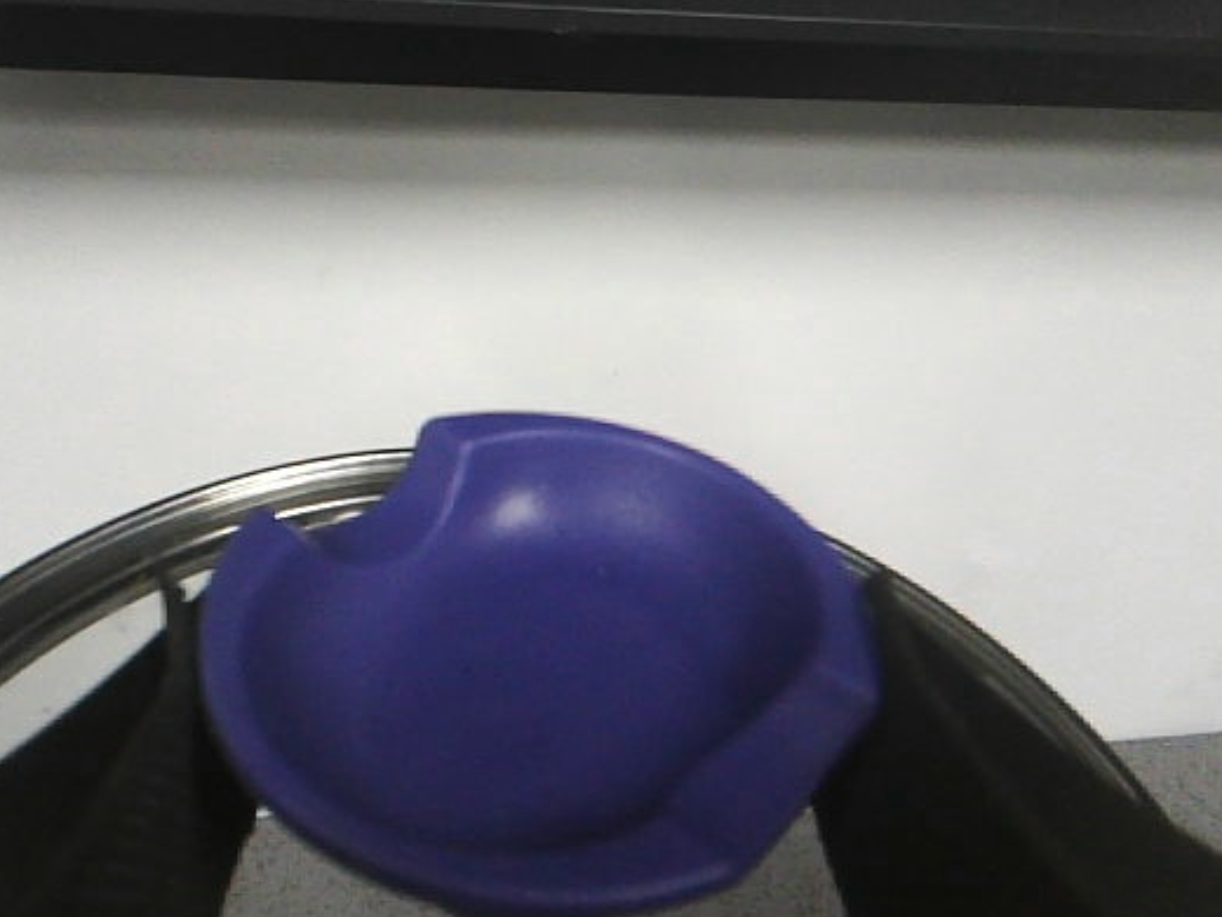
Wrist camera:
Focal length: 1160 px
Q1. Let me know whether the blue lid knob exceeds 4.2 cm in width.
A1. yes

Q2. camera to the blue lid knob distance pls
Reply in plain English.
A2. The camera depth at the blue lid knob is 11.0 cm.

